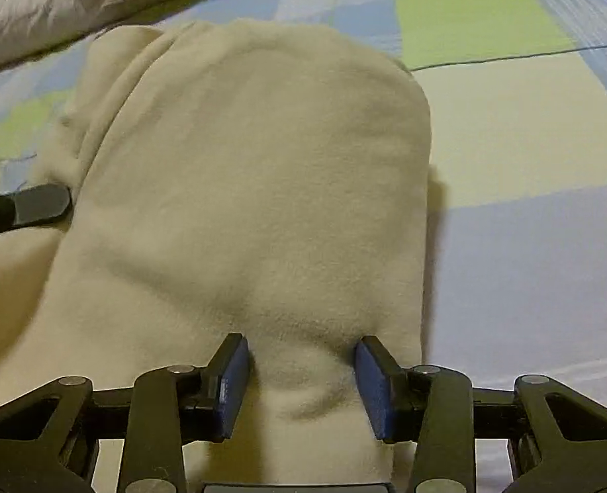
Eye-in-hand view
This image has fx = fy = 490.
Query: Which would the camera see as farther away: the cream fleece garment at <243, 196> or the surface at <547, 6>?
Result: It would be the surface at <547, 6>.
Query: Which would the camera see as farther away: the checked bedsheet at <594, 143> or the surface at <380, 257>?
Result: It would be the checked bedsheet at <594, 143>.
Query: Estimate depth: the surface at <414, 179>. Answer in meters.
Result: Somewhere near 0.161 meters.
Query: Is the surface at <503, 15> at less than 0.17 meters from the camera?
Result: No.
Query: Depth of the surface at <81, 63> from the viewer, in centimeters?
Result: The camera is 65.0 centimeters from the surface at <81, 63>.
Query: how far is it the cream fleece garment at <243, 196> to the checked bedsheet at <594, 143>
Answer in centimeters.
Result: About 20.4 centimeters apart.
